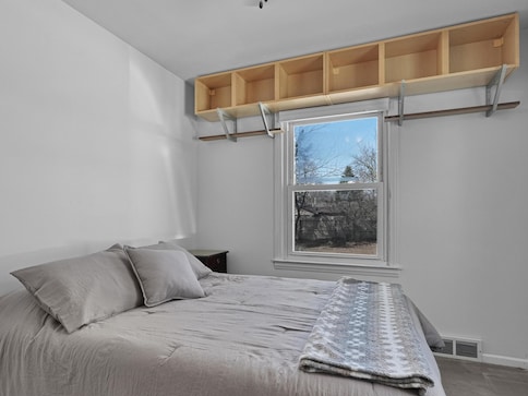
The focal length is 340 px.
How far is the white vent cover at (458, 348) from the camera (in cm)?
278.9
